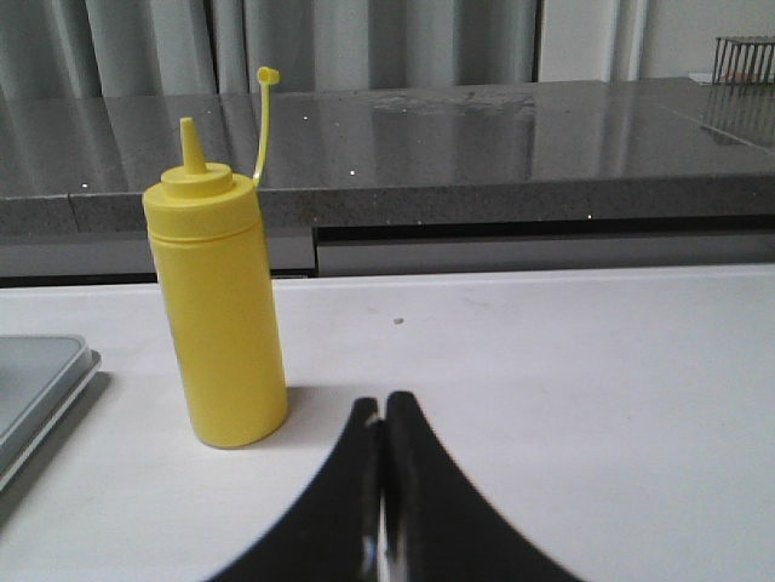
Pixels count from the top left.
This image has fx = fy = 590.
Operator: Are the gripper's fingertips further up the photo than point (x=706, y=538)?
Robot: Yes.
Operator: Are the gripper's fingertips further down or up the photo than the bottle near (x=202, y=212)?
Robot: In the photo, the gripper's fingertips appear further down.
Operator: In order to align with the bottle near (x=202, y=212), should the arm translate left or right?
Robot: Pretty sure it's left.
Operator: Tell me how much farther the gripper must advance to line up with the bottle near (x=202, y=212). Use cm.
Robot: Estimated 20.3 centimetres.
